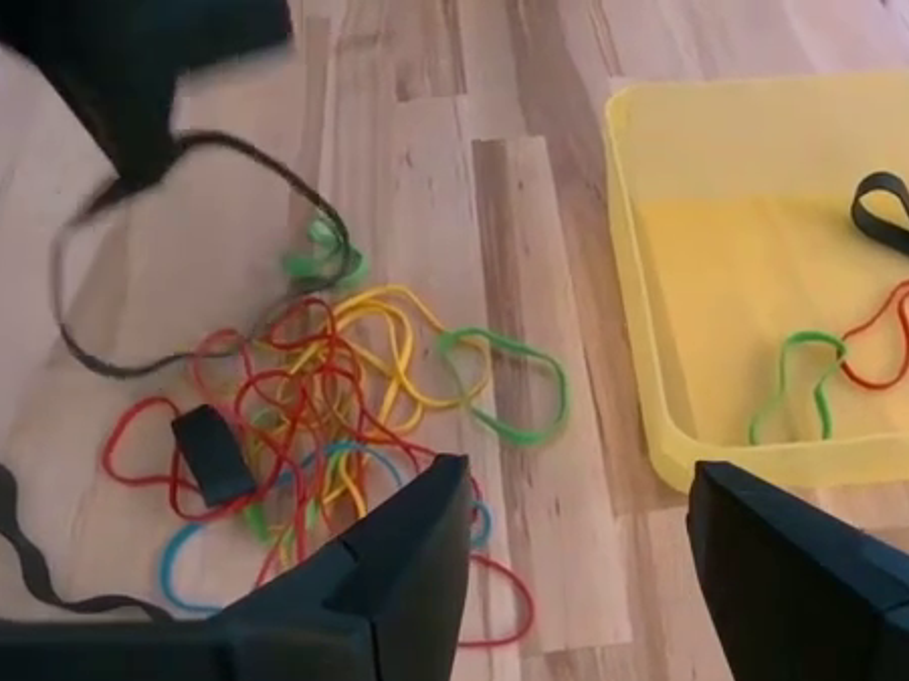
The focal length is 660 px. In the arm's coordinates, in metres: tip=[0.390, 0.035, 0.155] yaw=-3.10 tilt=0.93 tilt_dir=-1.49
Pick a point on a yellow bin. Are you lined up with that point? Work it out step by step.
Yellow bin: pixel (740, 154)
Going straight down, the gripper lands at: (575, 645)
Gap right in the picture ≈ 0.094 m
Gap up in the picture ≈ 0.229 m
Picture right, in the arm's axes = (cos(yaw), sin(yaw)) = (cos(-3.10), sin(-3.10)) = (-0.999, -0.042)
Picture up, in the arm's axes = (-sin(yaw), cos(yaw)) = (0.042, -0.999)
Move = gap right * picture right + gap up * picture up = 0.094 * (-0.999, -0.042) + 0.229 * (0.042, -0.999) = (-0.084, -0.233) m
Goal = tip + move = (0.390, 0.035) + (-0.084, -0.233) = (0.306, -0.198) m
Length of the move = sqrt((-0.084)^2 + (-0.233)^2) = 0.248 m
Lined up (within 0.02 m)? 0.248 >= 0.02, so no
